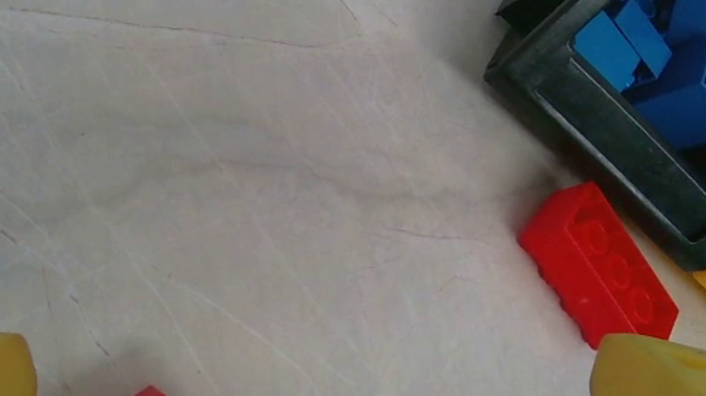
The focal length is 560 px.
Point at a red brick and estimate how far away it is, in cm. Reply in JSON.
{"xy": [597, 261], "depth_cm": 20.7}
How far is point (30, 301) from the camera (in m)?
0.146
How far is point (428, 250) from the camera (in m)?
0.202
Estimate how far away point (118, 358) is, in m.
0.152
